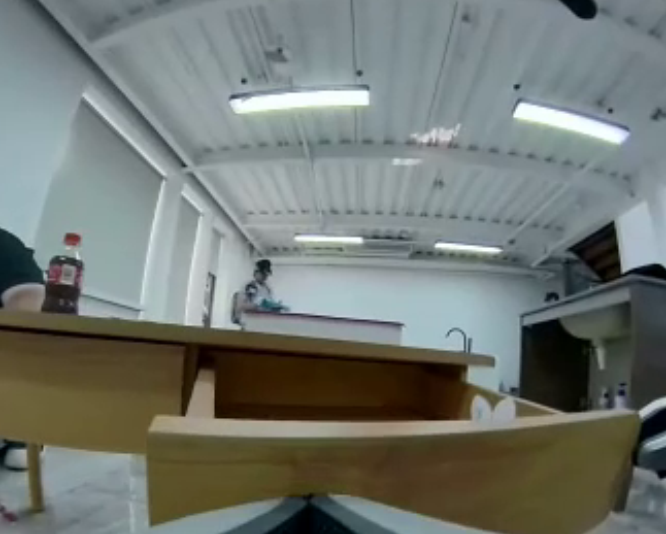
> need distance the spot at pixel (592, 388) to the spot at pixel (209, 281)
Give it in inches.
200.5
> Checking: how far is the spot at pixel (194, 297) from my camera right now? Give it in inches.
169.1
> Depth reading at the spot at pixel (209, 281)? Give it in inches.
197.7
> what is distance of the spot at pixel (176, 341) to the camera
Give it in inches.
10.4
> Which is nearer to us in this shot, the spot at pixel (592, 388) or the spot at pixel (42, 514)?
spot at pixel (42, 514)
> What distance is the spot at pixel (71, 514) from the camera at? Give it in inches.
17.9
> What's the distance between the spot at pixel (277, 322) and the spot at pixel (42, 514)? Give it in inches.
30.2
> Report the depth value at the spot at pixel (277, 322). Give it in inches.
19.5
